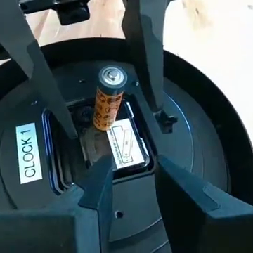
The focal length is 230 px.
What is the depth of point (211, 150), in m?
0.158
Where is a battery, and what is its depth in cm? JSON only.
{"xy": [107, 102], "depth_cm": 12.3}
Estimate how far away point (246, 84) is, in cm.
23.2
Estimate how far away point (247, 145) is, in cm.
14.9
